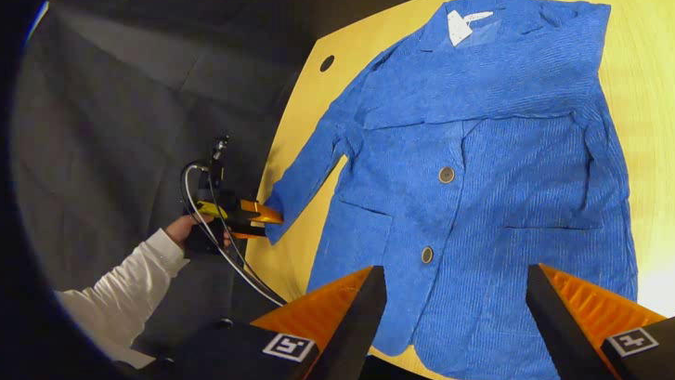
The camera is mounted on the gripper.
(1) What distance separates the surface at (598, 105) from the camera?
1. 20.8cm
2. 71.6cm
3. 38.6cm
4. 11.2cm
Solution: 1.
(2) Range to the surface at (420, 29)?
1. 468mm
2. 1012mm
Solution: 1.
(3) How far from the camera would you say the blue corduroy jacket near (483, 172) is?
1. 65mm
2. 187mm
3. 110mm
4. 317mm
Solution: 4.
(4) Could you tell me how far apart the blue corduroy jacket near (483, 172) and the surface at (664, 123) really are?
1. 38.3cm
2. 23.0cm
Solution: 2.
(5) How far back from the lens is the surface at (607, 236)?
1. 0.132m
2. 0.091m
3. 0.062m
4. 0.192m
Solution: 4.
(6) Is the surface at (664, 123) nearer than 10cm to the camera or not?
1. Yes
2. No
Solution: 2.
